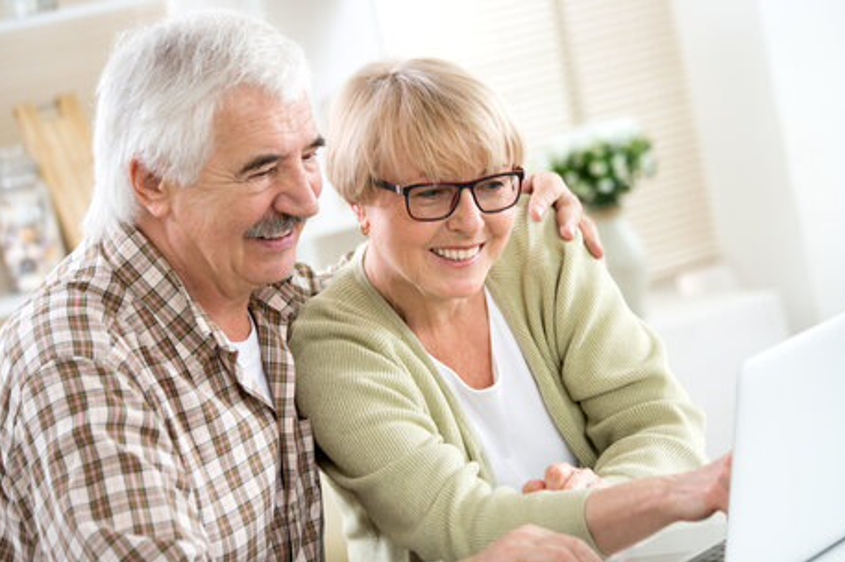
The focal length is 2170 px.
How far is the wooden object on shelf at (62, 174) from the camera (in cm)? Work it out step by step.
Edge pixels: (20, 104), (77, 245)
Physical span ~ 17.4 cm
Span in pixels = sqrt((77 - 20)**2 + (245 - 104)**2) = 152 px
Depth = focal length * physical span / span in pixels = 2170 * 17.4 / 152 = 248.4 cm
